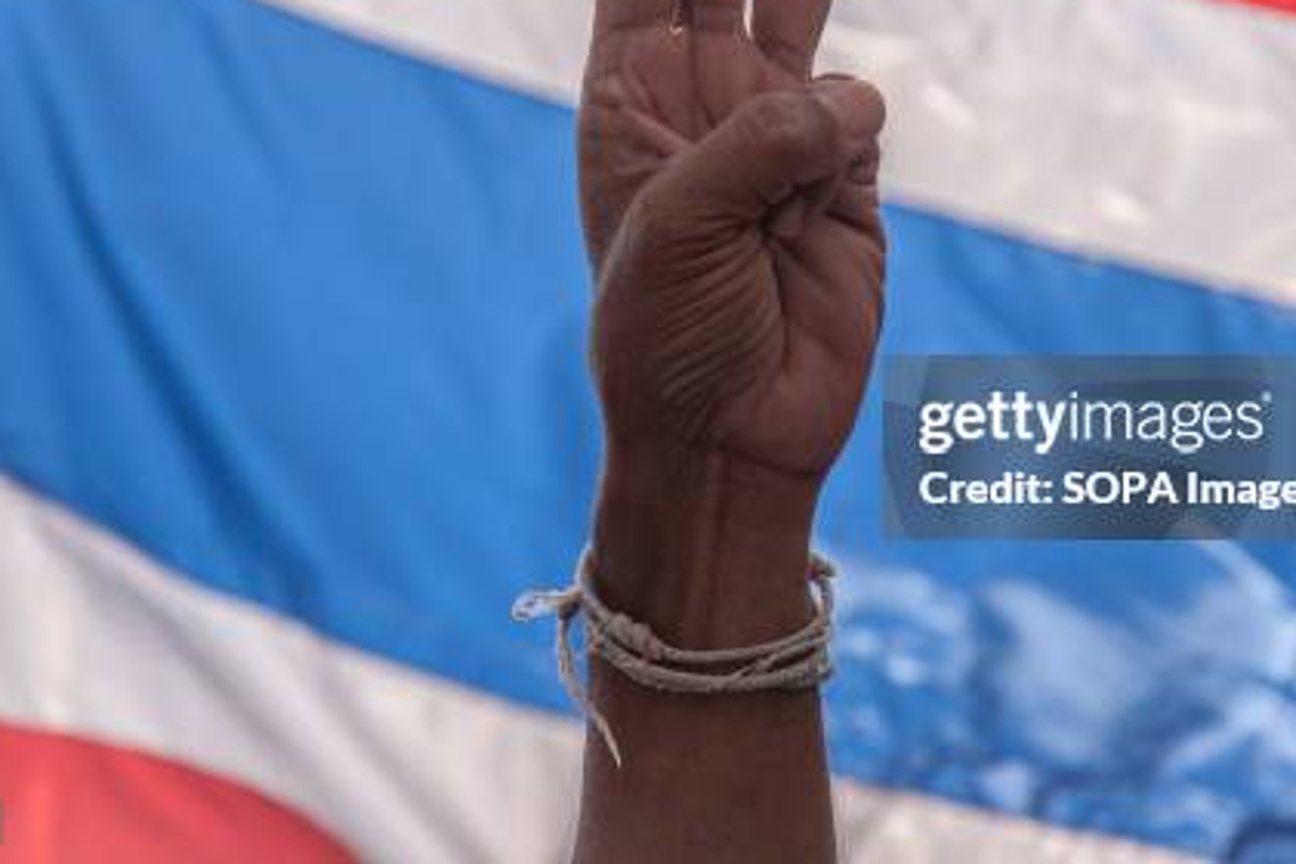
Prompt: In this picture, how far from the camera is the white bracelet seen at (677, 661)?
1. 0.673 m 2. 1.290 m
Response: 1

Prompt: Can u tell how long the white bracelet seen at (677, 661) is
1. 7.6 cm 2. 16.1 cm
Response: 1

